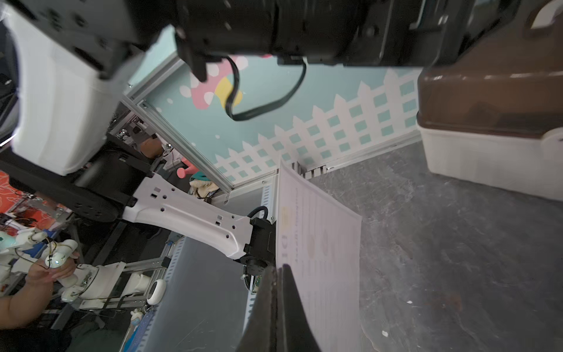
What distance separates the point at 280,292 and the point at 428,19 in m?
0.146

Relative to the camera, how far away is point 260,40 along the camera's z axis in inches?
4.72

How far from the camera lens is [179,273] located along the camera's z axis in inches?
25.42

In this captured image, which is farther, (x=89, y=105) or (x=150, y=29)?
(x=89, y=105)

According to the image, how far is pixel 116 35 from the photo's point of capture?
0.371 feet

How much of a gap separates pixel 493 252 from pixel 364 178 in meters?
0.244

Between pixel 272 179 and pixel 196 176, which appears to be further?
pixel 196 176

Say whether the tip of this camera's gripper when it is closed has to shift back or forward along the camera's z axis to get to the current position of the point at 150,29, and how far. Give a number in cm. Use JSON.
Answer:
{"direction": "forward", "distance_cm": 1.8}

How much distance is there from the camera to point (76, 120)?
172mm

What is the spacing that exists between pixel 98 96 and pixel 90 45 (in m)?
0.042

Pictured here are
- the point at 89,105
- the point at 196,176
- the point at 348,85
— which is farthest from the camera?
the point at 196,176

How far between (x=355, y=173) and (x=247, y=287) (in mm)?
380

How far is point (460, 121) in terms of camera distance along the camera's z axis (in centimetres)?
28.5

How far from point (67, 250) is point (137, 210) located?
66.9 centimetres

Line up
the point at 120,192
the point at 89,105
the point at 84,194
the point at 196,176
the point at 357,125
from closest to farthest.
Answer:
the point at 89,105
the point at 84,194
the point at 120,192
the point at 357,125
the point at 196,176

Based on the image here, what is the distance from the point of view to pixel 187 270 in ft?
2.082

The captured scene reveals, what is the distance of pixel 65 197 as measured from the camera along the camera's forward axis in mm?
235

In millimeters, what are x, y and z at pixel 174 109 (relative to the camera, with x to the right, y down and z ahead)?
(-285, -159, 552)

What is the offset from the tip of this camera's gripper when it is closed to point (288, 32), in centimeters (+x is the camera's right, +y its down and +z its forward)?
(0.6, -12.9, 2.5)

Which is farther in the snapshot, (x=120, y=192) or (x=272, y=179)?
(x=272, y=179)

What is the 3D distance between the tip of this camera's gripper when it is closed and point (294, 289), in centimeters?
2.2

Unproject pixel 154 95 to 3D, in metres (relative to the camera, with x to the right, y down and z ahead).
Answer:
(-0.326, -0.186, 0.526)

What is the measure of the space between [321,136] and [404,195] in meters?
0.257

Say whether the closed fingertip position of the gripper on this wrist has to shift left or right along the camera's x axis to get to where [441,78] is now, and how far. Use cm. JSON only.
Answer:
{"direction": "right", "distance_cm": 22.5}

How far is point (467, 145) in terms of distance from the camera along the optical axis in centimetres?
30.5

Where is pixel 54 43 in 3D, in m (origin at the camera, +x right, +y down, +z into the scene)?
(-0.144, -0.077, 0.127)

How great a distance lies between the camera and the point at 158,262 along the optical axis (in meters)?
0.709
